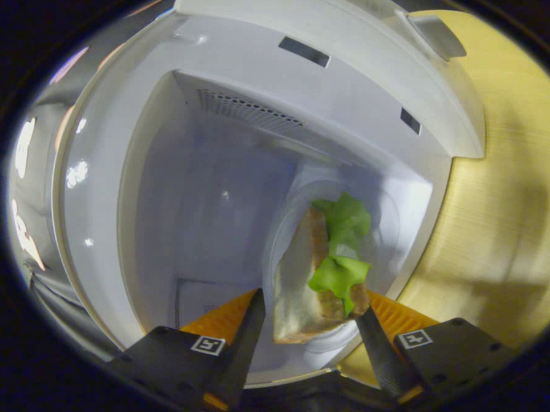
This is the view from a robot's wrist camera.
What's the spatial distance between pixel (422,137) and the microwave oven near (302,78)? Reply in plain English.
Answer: That's roughly 9.3 cm.
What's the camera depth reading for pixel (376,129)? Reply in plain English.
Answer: Close to 8.6 cm.
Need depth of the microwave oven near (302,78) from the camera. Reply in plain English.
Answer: Maybe 6.7 cm.
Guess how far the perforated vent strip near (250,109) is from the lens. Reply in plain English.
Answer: Around 9.2 cm.
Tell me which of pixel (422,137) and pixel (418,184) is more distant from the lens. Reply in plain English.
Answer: Pixel (418,184), I'd say.
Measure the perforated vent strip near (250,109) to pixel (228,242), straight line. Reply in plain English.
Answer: Approximately 25.8 cm.
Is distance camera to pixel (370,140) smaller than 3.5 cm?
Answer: No
